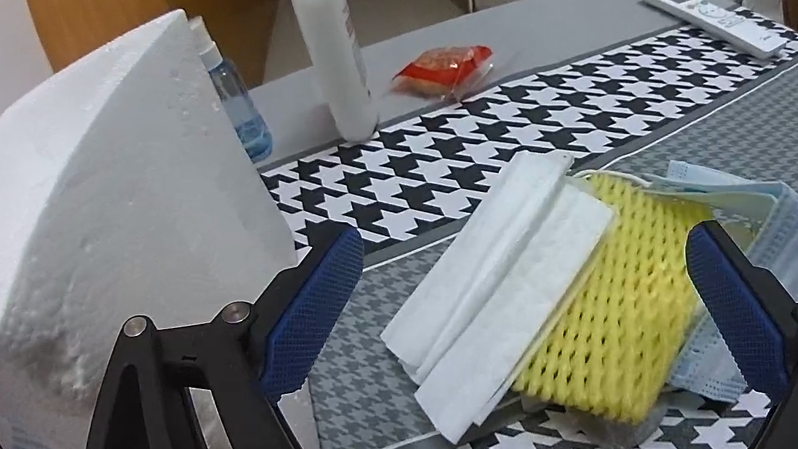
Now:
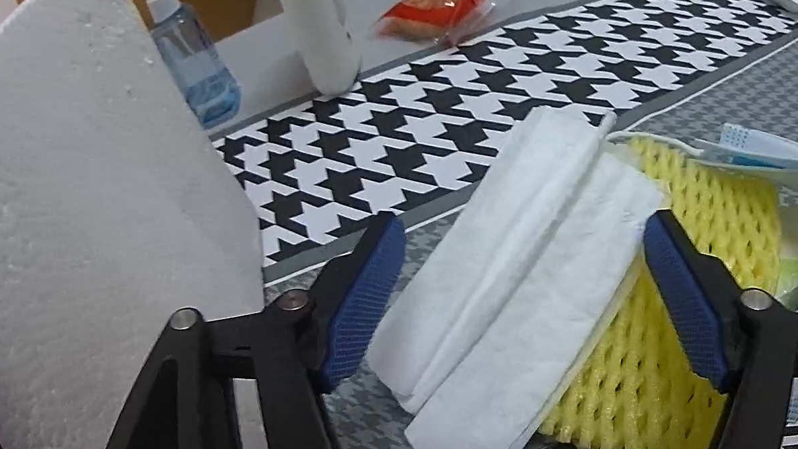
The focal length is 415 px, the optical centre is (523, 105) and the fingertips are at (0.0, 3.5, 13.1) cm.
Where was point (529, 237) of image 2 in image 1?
[509, 245]
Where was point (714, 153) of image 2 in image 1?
[660, 184]
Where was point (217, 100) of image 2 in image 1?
[252, 143]
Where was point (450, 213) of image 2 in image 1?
[453, 235]
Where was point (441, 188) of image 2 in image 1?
[446, 217]
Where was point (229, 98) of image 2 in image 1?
[263, 142]
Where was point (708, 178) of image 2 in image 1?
[654, 204]
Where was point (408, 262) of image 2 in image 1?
[419, 274]
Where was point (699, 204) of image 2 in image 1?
[643, 224]
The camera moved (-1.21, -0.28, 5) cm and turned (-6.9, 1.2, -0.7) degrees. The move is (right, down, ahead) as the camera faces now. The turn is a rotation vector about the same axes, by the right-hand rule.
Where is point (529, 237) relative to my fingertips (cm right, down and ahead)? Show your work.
Same point in image 1: (509, 245)
Lens distortion: small
With the camera's turn undone = (509, 245) rotated by (6.9, -1.2, 0.7) degrees = (500, 191)
Shift in y = 191 - 237 = -46 px
Pixels from centre = 191 - 105 = 86 px
Depth = (focal length * move down - pixels from centre * move ahead) / shift = (415 * (-0.28) - 86 * 5) / (-46) = (-116.2 - 430) / (-46) = -546.2 / (-46) = 11.9 cm
Right of the camera = (x - centre x) * depth / focal length = (529 - 523) * 11.9 / 415 = 0.2 cm
Down from the camera = (y - centre y) * depth / focal length = (237 - 105) * 11.9 / 415 = 3.8 cm
From the fingertips = (right, down, depth) - fingertips = (0.2, 3.8, 11.9) - (0.0, 3.5, 13.1) = (0.2, 0.3, -1.2) cm
Between the fingers? yes
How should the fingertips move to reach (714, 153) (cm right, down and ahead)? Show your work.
Same point in image 1: (660, 184)
Lens distortion: too large to triangulate
Estimated depth: about 15.0 cm
Right of the camera: about 7.5 cm
Down from the camera: about 1.9 cm
From the fingertips = (right, down, depth) - fingertips = (7.5, 1.9, 15.0) - (0.0, 3.5, 13.1) = (7.5, -1.6, 1.9) cm
Between the fingers? no
